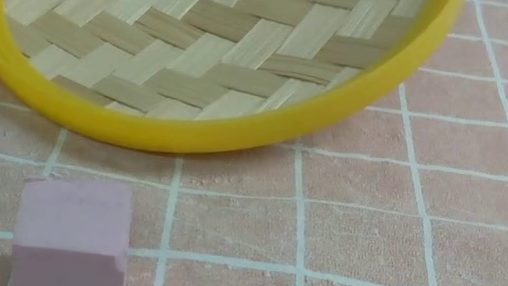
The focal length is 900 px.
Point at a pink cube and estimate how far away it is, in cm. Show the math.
Pixel: (77, 212)
Endpoints: (13, 249), (126, 260)
Apparent size = sqrt((126 - 13)^2 + (260 - 249)^2) = 114 px
True size ≈ 3.3 cm
Depth = focal length * true size / apparent size = 900 * 3.3 / 114 = 26.1 cm
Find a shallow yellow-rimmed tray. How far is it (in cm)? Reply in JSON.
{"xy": [201, 17], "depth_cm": 41.5}
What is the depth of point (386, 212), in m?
0.351
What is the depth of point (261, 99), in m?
0.367
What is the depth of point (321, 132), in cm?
38.7
